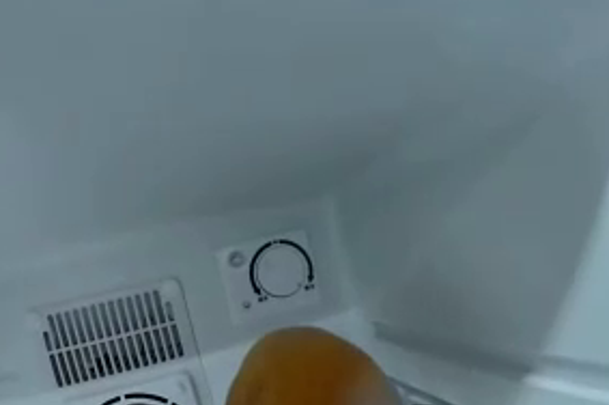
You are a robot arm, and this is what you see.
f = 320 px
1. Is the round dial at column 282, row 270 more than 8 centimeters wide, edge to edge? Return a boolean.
False
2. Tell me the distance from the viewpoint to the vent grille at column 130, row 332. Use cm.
Approx. 19 centimeters
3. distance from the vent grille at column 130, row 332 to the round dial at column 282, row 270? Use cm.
Approx. 11 centimeters
